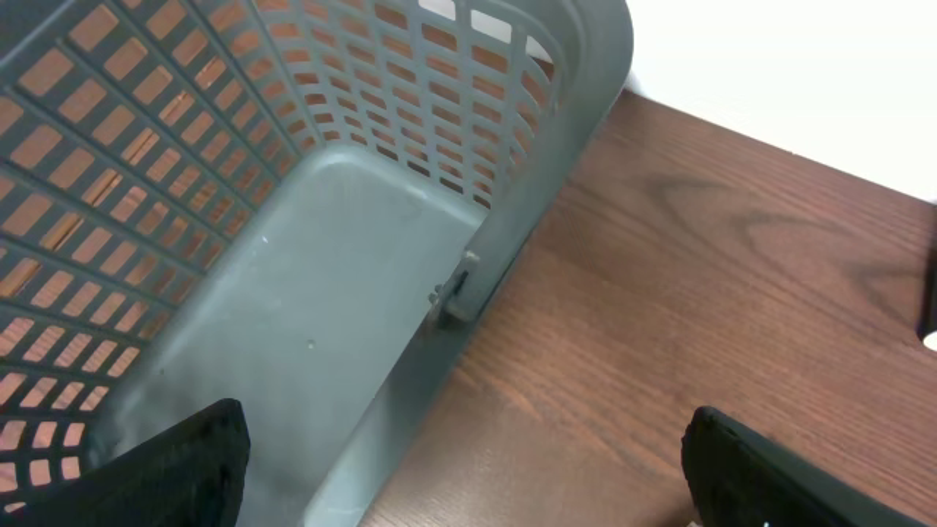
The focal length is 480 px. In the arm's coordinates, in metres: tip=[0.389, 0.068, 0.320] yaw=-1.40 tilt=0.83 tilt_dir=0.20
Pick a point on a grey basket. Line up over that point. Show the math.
Grey basket: pixel (287, 161)
Going straight down, the gripper lands at: (481, 444)
Gap right in the image ~ -0.182 m
Gap up in the image ~ 0.249 m
Image right, in the arm's axes = (cos(yaw), sin(yaw)) = (cos(-1.40), sin(-1.40)) = (0.170, -0.985)
Image up, in the arm's axes = (-sin(yaw), cos(yaw)) = (0.985, 0.170)
Move = gap right * image right + gap up * image up = -0.182 * (0.170, -0.985) + 0.249 * (0.985, 0.170) = (0.214, 0.222) m
Target = tip + move = (0.389, 0.068) + (0.214, 0.222) = (0.603, 0.290) m
Length of the move = sqrt(0.214**2 + 0.222**2) = 0.308 m
Already lined up (within 0.02 m)? 0.308 >= 0.02, so no
